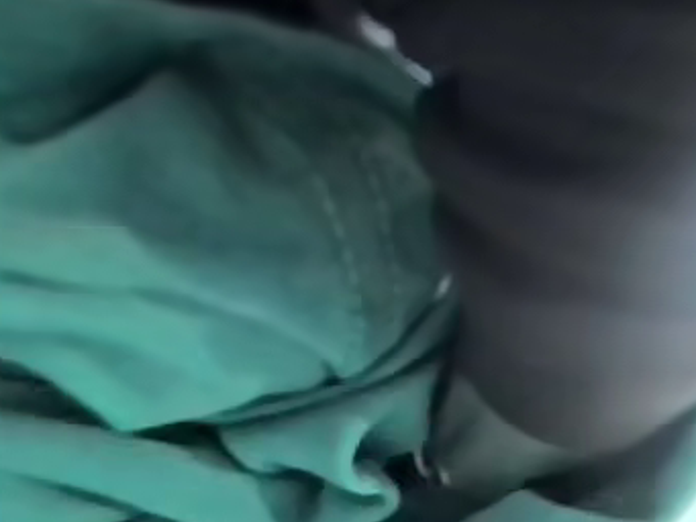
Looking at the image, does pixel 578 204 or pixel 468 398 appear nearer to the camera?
pixel 578 204

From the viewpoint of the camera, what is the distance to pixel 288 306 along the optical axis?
0.237 ft

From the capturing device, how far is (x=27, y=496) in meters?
0.074

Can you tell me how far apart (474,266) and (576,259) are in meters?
0.011

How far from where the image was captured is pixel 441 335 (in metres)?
0.080

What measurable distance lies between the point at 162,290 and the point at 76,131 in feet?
0.067

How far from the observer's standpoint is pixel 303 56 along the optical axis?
0.073 m

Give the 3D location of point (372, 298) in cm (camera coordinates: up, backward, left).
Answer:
(-0.5, -7.5, -0.3)

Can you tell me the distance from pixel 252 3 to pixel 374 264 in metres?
0.031

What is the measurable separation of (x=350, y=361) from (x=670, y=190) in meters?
0.038

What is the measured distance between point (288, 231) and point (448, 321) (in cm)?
2.4

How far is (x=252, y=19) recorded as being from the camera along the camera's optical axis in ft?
0.227

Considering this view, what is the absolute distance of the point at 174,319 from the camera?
0.072m

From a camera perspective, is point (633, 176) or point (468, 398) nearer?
point (633, 176)

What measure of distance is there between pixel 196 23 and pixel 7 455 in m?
0.055

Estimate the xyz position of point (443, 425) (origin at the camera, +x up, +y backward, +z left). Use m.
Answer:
(-0.023, -0.083, -0.013)

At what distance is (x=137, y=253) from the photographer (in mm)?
70

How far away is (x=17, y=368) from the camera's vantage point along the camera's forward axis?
0.254 feet

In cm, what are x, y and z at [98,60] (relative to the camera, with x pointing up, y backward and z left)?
(2.2, -7.2, 2.7)

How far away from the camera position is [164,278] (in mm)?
70
